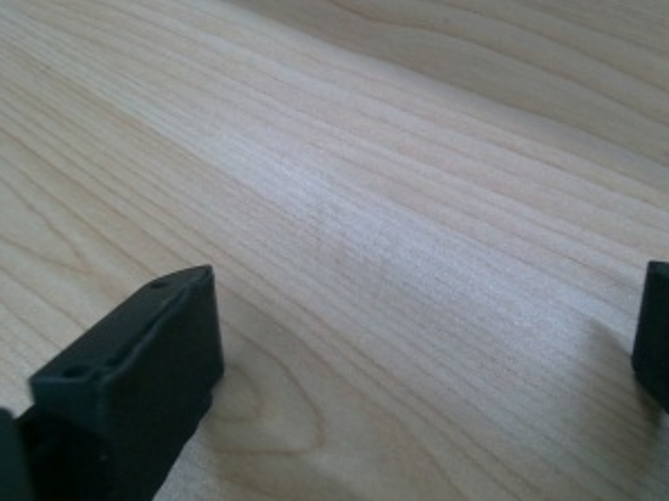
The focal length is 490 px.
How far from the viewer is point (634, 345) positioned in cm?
9.3

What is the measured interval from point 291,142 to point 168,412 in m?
0.079

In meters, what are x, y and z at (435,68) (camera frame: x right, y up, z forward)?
(0.029, 0.053, 0.138)

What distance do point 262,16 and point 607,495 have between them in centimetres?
15.6

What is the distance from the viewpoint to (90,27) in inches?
6.23

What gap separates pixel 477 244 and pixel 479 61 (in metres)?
0.062

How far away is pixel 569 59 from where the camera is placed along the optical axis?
0.136 metres

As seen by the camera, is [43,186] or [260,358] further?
[43,186]

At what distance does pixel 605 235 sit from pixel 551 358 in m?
0.034

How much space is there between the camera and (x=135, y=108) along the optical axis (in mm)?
140

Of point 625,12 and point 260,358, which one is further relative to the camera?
point 625,12

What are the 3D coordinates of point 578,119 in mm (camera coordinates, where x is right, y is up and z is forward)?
(66, 36, 125)

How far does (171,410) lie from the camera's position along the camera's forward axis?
0.071 metres

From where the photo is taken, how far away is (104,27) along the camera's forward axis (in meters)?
0.158

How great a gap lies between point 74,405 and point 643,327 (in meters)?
0.085

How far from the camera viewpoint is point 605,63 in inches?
5.30

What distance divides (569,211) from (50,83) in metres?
0.147

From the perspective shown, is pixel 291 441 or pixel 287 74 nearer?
pixel 291 441

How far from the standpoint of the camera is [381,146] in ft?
0.415

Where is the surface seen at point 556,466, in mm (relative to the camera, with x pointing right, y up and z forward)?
(42, -41, 87)

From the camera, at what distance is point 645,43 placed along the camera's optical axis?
137 millimetres

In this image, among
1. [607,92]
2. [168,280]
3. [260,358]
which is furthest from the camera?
[607,92]

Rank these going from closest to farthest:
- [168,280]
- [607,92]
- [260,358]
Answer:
1. [168,280]
2. [260,358]
3. [607,92]
